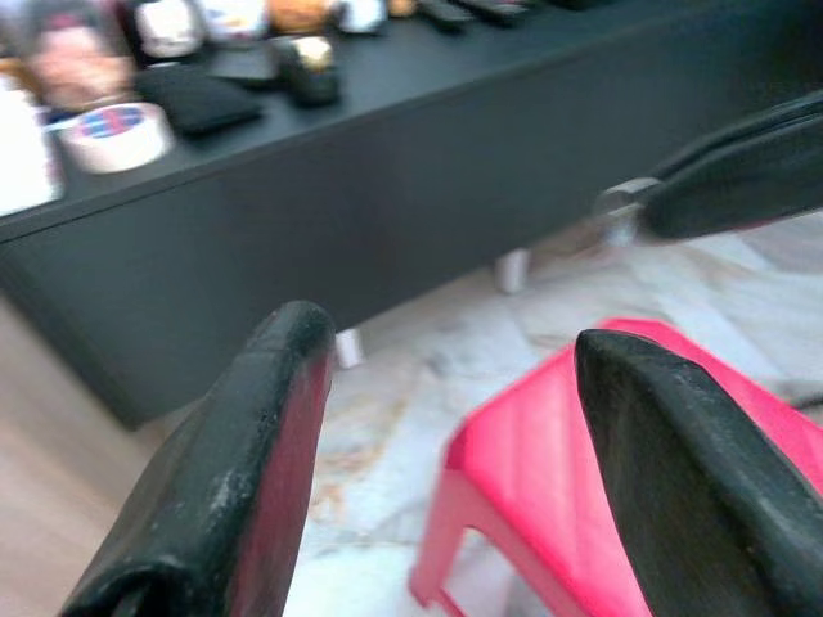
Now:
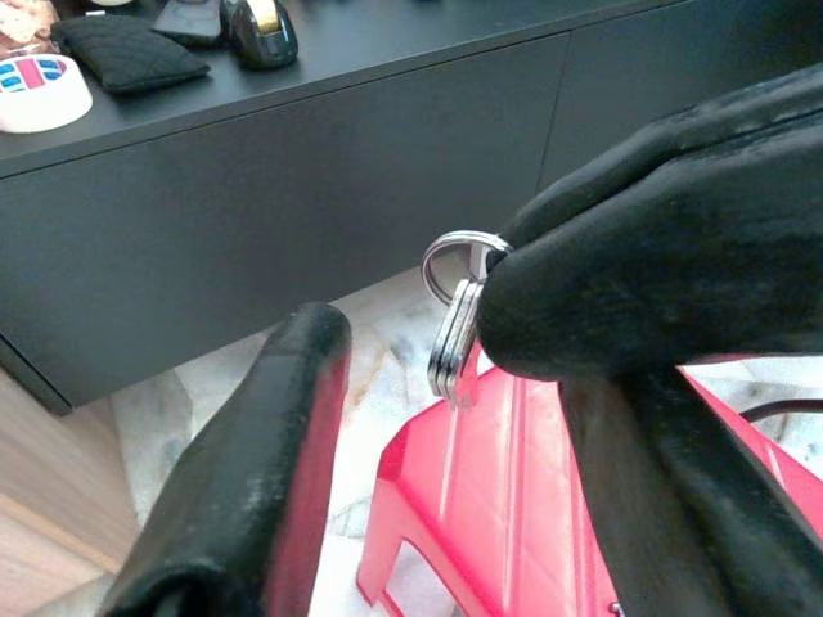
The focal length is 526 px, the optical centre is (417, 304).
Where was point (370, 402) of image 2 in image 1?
[412, 415]
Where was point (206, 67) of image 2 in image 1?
[263, 106]
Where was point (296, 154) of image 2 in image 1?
[344, 180]
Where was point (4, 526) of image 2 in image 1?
[99, 529]
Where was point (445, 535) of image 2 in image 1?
[513, 514]
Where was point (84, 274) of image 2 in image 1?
[158, 298]
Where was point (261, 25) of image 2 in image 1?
[309, 66]
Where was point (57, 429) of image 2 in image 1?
[127, 446]
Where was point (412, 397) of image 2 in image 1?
[451, 408]
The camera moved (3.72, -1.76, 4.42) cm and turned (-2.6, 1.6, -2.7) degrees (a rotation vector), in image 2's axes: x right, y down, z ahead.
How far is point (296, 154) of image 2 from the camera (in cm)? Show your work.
Same point in image 1: (344, 180)
Lens distortion: small
Corrected for the turn = (344, 180) rotated by (2.6, -1.6, 2.7) degrees = (335, 150)
Parallax in x = 335 − 296 = 39 px
Pixels from centre = 335 − 417 = -82 px
Depth = (focal length × move right − pixels from centre × move ahead) / parallax = (526 × 3.72 − (-82) × 4.42) / 39 = (1956.72 − (-362.44)) / 39 = 2319.16 / 39 = 59.5 cm
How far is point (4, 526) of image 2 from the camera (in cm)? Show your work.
Same point in image 1: (99, 529)
Lens distortion: small
Corrected for the turn = (99, 529) rotated by (2.6, -1.6, 2.7) degrees = (75, 490)
Parallax in x = 75 − 4 = 71 px
Pixels from centre = 75 − 417 = -342 px
Depth = (focal length × move right − pixels from centre × move ahead) / parallax = (526 × 3.72 − (-342) × 4.42) / 71 = (1956.72 − (-1511.64)) / 71 = 3468.36 / 71 = 48.9 cm
